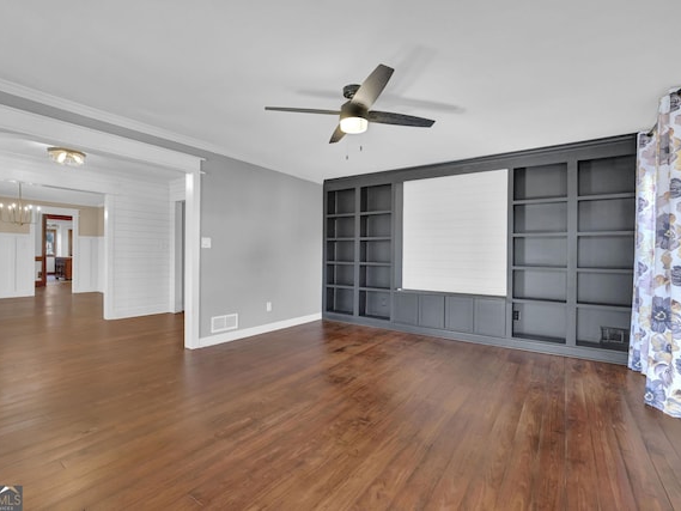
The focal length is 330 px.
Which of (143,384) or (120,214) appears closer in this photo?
(143,384)

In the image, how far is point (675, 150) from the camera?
264 centimetres

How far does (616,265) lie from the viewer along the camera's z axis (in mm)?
4079

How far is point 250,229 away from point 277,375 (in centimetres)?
232

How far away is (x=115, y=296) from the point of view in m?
5.67

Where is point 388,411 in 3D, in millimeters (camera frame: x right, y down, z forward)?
(362, 1197, 2562)

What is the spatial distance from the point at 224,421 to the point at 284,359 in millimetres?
1431

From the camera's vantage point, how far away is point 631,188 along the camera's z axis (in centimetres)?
401

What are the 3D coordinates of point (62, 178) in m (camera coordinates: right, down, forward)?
(-4.53, -1.25, 5.23)

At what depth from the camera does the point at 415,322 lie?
17.0 feet

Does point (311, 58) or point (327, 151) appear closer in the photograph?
point (311, 58)

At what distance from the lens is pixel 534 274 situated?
4.55 meters

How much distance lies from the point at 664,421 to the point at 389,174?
4.17 metres

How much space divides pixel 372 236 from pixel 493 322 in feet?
7.67

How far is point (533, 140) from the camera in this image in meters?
3.98

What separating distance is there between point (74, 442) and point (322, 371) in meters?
2.01

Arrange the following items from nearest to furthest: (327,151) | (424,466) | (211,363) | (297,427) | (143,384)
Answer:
(424,466) → (297,427) → (143,384) → (211,363) → (327,151)

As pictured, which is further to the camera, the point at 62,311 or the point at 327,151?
the point at 62,311

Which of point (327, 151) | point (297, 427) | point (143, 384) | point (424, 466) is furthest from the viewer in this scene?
point (327, 151)

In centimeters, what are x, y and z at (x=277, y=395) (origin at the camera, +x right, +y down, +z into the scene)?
(-54, 118, 278)

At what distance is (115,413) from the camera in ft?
7.81

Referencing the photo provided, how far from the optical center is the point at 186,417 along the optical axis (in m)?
2.36

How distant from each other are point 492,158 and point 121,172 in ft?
19.7
